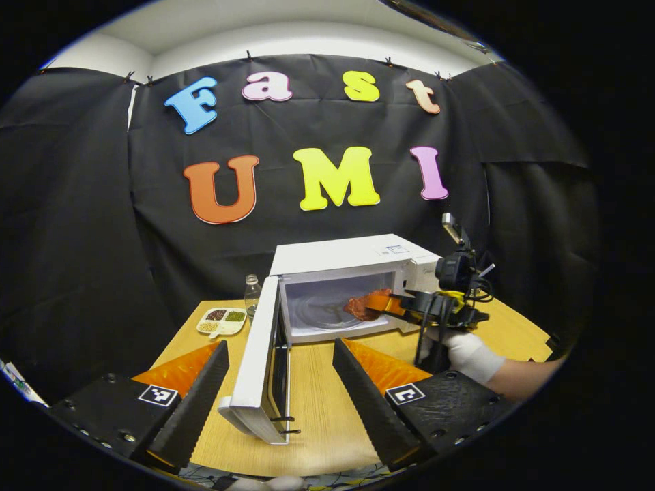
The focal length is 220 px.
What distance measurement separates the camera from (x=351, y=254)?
531 millimetres

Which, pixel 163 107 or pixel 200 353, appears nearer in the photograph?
pixel 200 353

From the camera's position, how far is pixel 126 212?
550 millimetres

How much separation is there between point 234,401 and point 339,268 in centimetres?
34.6

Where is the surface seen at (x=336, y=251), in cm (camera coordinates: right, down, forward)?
(2.4, 1.9, 56.0)

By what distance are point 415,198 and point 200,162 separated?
3.041 ft

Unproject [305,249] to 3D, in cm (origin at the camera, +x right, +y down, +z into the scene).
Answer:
(-6.1, 1.4, 60.1)

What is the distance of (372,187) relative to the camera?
0.897 meters

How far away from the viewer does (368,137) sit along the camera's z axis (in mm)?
863

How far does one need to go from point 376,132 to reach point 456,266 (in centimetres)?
86.0

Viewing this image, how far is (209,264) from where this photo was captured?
2.466 ft

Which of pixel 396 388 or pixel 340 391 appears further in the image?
pixel 340 391

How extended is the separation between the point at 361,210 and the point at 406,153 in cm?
39.8

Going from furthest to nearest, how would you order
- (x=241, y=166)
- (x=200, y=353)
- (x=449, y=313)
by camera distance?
(x=241, y=166) → (x=449, y=313) → (x=200, y=353)

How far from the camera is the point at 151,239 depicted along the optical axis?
65.9 centimetres

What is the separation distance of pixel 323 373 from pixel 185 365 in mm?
406

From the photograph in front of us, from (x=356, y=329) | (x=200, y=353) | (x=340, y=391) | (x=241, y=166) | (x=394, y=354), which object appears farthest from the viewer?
(x=241, y=166)

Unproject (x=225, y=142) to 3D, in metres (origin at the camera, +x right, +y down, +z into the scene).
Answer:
(-0.386, -0.475, 0.712)

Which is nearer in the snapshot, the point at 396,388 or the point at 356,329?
the point at 396,388

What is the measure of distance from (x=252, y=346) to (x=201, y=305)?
2.043 ft

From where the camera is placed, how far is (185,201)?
69.3 cm

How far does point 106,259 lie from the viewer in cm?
45.9

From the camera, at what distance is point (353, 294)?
0.664 meters
